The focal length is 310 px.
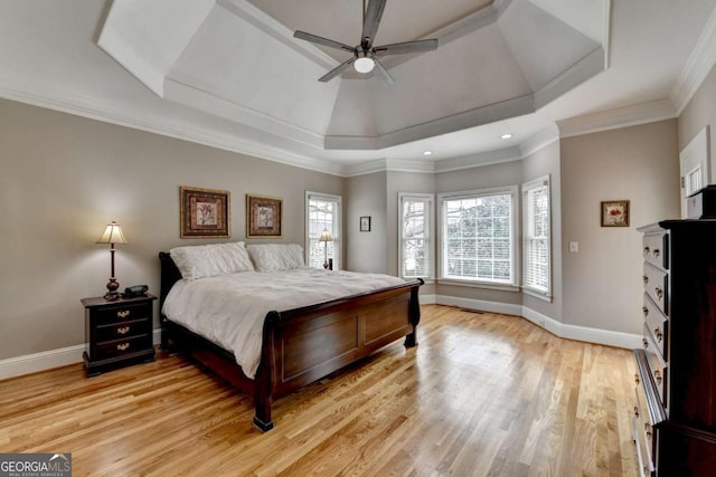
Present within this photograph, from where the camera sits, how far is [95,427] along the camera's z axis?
82.6 inches

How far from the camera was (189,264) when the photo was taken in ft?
11.3

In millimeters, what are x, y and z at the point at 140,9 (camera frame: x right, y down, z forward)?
(-1756, -1851, 2465)

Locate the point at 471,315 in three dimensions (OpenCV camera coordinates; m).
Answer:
(1.84, 1.25, 4.95)

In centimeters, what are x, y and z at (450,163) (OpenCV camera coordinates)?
(169, -137, 559)

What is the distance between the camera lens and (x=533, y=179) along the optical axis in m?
4.55

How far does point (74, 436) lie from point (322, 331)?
174 centimetres

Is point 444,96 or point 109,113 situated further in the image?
point 444,96

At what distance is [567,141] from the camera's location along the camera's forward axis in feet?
12.6

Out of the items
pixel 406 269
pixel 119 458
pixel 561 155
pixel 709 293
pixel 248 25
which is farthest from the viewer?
pixel 406 269

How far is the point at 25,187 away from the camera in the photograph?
9.45 feet

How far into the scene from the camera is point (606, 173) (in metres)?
3.60

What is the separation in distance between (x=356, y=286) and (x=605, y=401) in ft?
7.25

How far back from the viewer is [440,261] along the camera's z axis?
5.76 m

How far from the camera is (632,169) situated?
11.3 ft

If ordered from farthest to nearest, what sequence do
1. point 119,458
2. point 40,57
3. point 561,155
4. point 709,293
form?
point 561,155, point 40,57, point 119,458, point 709,293

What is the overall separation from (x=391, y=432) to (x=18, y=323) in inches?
139

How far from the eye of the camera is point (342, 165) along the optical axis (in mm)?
6004

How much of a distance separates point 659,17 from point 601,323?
309 centimetres

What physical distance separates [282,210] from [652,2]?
4.55 metres

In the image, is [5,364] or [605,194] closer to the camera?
[5,364]

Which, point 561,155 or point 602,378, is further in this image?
point 561,155

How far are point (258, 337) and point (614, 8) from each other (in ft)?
10.7
